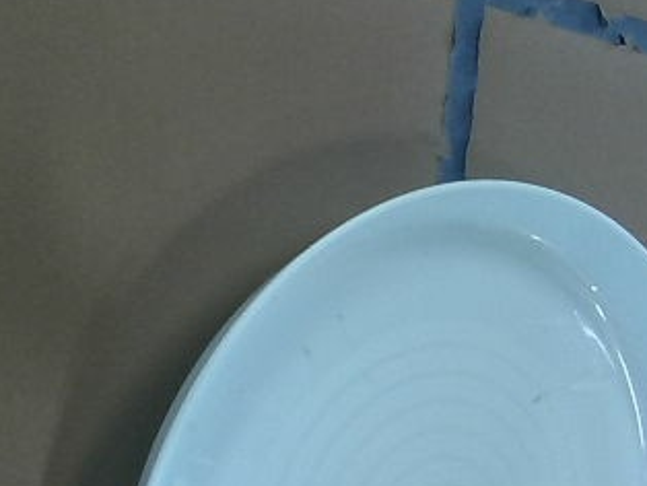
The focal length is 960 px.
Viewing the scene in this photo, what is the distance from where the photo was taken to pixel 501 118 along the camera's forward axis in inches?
10.31

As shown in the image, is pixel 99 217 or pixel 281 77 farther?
pixel 281 77

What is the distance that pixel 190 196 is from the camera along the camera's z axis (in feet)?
0.694

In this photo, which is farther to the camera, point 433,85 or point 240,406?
point 433,85

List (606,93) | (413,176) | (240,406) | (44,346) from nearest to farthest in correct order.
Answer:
(44,346)
(240,406)
(413,176)
(606,93)

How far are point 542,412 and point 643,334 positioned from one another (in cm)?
3.8

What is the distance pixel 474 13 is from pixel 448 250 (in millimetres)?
64

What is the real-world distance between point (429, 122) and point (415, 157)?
10 millimetres

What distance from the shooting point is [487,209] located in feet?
0.788

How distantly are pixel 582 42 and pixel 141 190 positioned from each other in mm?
142

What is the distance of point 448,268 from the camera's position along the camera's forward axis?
24.7cm

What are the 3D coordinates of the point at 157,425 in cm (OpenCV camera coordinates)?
(-3.6, 4.0, 21.1)

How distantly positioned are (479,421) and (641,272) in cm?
6.1

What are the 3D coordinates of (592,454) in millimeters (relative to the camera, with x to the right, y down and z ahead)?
(75, 59, 283)

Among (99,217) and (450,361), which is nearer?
(99,217)

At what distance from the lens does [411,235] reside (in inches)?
9.18

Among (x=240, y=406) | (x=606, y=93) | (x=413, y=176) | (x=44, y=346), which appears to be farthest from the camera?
(x=606, y=93)

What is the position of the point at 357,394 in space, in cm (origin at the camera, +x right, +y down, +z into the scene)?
(0.8, 3.6, 23.6)

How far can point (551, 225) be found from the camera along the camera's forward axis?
25.4cm

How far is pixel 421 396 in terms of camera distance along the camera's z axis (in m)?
0.248

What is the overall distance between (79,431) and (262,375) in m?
0.043

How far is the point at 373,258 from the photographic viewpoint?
231mm

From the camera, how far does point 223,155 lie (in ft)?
0.707
